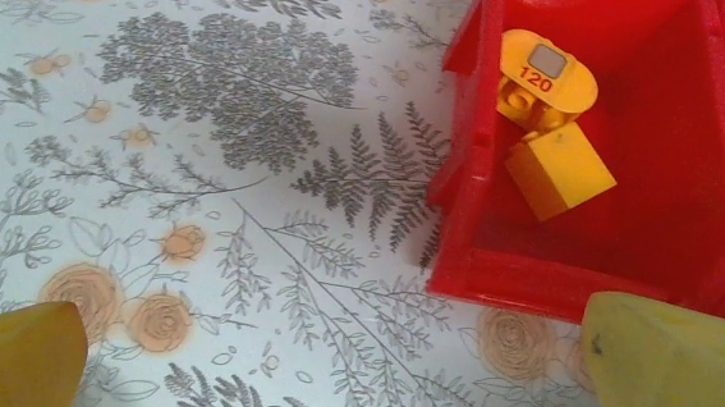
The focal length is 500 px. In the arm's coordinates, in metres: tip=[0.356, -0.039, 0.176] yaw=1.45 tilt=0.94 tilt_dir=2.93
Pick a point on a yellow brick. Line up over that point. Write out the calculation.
Yellow brick: at (558, 170)
Where the gripper would land: (293, 370)
Offset right in the picture ≈ 0.132 m
Offset up in the picture ≈ 0.090 m
Picture right, in the arm's axes = (cos(yaw), sin(yaw)) = (cos(1.45), sin(1.45)) = (0.121, 0.993)
Picture up, in the arm's axes = (-sin(yaw), cos(yaw)) = (-0.993, 0.121)
Move = offset right * picture right + offset up * picture up = 0.132 * (0.121, 0.993) + 0.090 * (-0.993, 0.121) = (-0.073, 0.142) m
Goal = tip + move = (0.356, -0.039) + (-0.073, 0.142) = (0.283, 0.103) m
Length of the move = sqrt((-0.073)^2 + 0.142^2) = 0.160 m
Lined up to begin with (within 0.02 m)? 0.160 >= 0.02, so no
